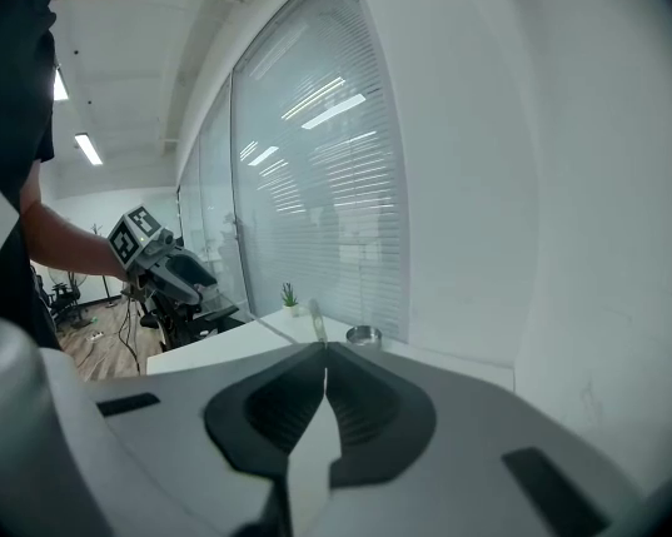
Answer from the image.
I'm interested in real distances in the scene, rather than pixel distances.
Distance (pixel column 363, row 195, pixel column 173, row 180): 461.3 centimeters
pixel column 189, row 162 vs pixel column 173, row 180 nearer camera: pixel column 189, row 162
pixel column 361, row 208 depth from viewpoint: 52.3 centimeters
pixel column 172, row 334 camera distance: 100.7 centimeters
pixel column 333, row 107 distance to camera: 48.0 centimeters
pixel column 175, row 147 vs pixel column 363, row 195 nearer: pixel column 363, row 195
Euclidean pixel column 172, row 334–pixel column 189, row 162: 230.3 centimeters
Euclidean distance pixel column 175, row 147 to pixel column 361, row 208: 443.4 centimeters
